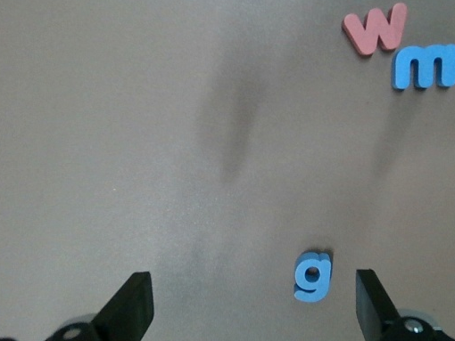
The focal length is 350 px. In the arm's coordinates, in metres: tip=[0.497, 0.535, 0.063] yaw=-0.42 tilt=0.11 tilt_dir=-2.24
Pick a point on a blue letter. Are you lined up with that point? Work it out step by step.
Blue letter: at (442, 55)
Spot straight below the gripper: (263, 218)
Error right in the image ≈ 0.106 m
Error up in the image ≈ 0.103 m
Image right, in the arm's axes = (cos(yaw), sin(yaw)) = (cos(-0.42), sin(-0.42)) = (0.913, -0.408)
Image up, in the arm's axes = (-sin(yaw), cos(yaw)) = (0.408, 0.913)
Move = error right × image right + error up × image up = 0.106 × (0.913, -0.408) + 0.103 × (0.408, 0.913) = (0.139, 0.051) m
Goal = tip + move = (0.497, 0.535) + (0.139, 0.051) = (0.636, 0.586) m
Length of the move = √(0.139² + 0.051²) = 0.148 m
Lined up (within 0.02 m)? 0.148 ≥ 0.02, so no
